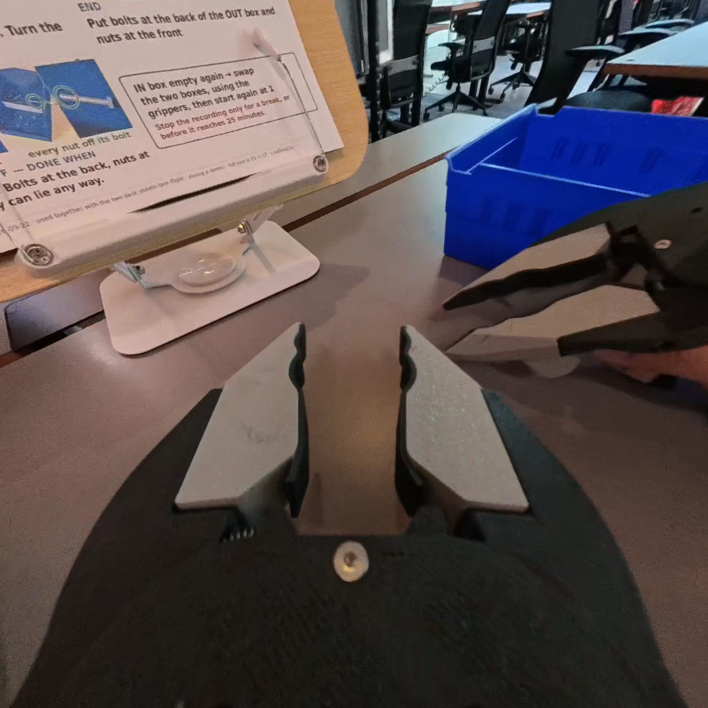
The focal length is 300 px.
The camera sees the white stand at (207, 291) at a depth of 12.6 in.
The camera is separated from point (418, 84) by 104.4 in.
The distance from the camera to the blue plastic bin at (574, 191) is 8.8 in.
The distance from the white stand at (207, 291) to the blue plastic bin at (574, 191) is 13.5 in.
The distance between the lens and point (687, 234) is 5.5 in.
